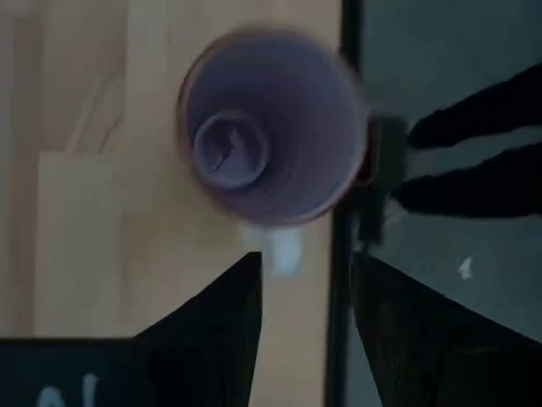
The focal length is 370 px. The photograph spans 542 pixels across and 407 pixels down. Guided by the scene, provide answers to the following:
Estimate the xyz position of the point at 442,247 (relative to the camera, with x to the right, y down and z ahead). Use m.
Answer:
(0.650, 0.165, 1.370)

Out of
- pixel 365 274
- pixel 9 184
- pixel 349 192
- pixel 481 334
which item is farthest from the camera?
pixel 349 192

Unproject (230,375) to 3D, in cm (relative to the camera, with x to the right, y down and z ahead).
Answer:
(-0.7, 3.1, 6.5)

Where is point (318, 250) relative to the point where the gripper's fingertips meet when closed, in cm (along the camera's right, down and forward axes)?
(2.5, 1.6, 16.9)

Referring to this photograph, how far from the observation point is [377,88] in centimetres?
124.7

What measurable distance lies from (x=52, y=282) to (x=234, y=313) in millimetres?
199

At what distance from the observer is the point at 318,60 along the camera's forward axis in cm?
16.3

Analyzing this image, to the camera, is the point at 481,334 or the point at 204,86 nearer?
the point at 481,334

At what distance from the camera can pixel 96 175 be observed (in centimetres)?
22.6

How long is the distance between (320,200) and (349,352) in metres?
0.177

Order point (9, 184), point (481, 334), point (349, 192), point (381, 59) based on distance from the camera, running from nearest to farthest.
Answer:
point (481, 334), point (9, 184), point (349, 192), point (381, 59)

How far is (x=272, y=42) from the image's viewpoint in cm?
15.9

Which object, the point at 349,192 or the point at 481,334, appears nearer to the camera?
the point at 481,334

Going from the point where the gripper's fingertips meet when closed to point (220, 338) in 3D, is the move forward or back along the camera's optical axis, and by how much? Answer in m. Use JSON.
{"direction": "back", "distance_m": 0.050}

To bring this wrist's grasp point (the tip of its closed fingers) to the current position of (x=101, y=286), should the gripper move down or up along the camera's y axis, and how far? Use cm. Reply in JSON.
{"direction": "down", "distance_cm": 3.2}

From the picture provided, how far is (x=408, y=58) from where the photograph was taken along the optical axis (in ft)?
4.211

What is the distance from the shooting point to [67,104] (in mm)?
220

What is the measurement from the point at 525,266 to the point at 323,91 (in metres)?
1.746

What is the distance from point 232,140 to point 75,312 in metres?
0.146

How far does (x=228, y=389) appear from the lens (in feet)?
0.208

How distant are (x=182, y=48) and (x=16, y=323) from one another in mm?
197

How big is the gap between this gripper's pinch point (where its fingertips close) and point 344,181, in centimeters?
7.1

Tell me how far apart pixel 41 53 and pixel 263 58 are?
0.461 feet

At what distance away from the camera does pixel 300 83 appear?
0.182 m

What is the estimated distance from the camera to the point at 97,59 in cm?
22.5

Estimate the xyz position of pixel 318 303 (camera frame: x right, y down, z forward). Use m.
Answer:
(0.037, 0.077, 0.280)

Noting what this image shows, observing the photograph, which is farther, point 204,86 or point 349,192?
point 349,192
